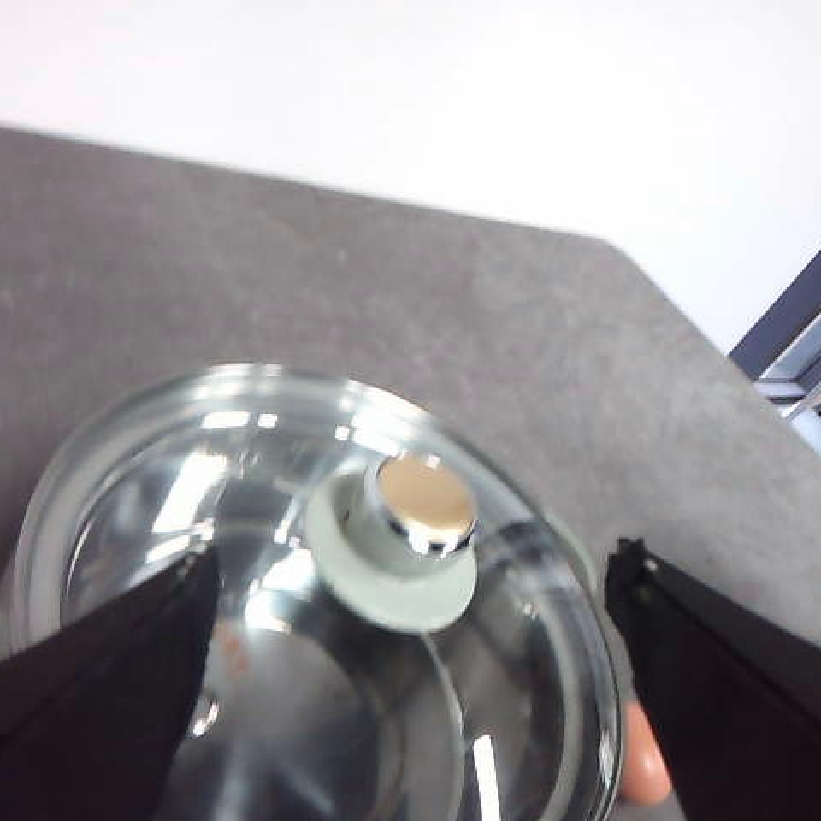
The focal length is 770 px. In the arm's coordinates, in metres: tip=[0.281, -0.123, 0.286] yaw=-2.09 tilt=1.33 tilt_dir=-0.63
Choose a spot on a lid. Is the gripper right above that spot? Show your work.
Lid: pixel (409, 666)
Going straight down, the gripper lands: below the image
Gap right in the image ≈ 0.097 m
Gap up in the image ≈ 0.156 m
Image right, in the arm's axes = (cos(yaw), sin(yaw)) = (cos(-2.09), sin(-2.09)) = (-0.496, -0.868)
Image up, in the arm's axes = (-sin(yaw), cos(yaw)) = (0.868, -0.496)
Move = gap right * image right + gap up * image up = 0.097 * (-0.496, -0.868) + 0.156 * (0.868, -0.496) = (0.087, -0.162) m
Target = tip + move = (0.281, -0.123) + (0.087, -0.162) = (0.368, -0.285) m
Length of the move = sqrt(0.087^2 + (-0.162)^2) = 0.184 m
Lined up (within 0.02 m)? 0.184 >= 0.02, so no
